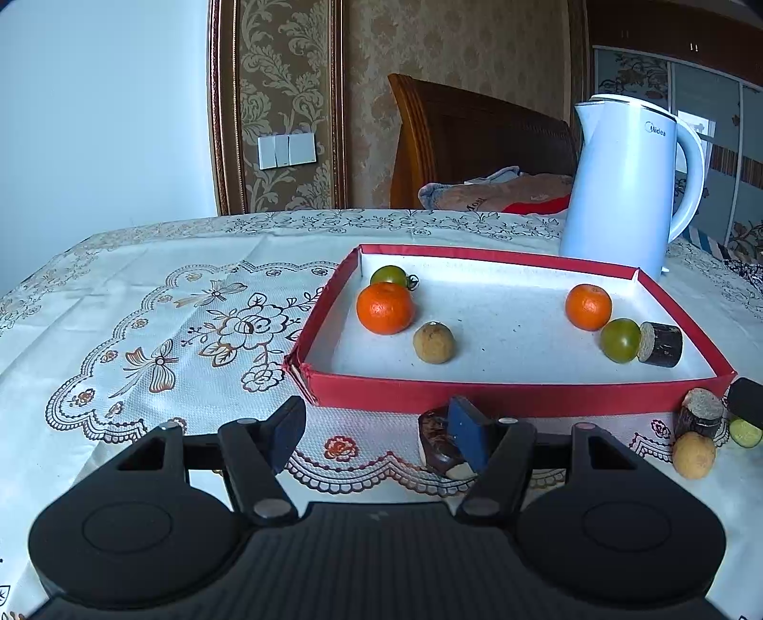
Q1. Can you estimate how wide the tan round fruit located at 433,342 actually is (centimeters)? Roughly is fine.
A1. 3

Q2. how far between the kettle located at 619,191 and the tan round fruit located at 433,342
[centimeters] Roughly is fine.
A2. 31

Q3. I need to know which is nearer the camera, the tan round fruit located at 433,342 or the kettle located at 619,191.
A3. tan round fruit

